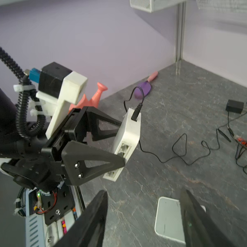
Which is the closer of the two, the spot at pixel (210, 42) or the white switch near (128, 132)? Going with the white switch near (128, 132).
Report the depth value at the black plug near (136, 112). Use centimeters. About 21.1 cm from the camera.
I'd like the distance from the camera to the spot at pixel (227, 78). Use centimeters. Somewhere near 57.1 cm.
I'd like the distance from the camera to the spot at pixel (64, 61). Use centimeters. The camera is 56.3 cm from the spot at pixel (64, 61).
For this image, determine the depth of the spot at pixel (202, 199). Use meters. 0.313 m.
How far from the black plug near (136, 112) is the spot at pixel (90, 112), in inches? That's roughly 3.5 in.
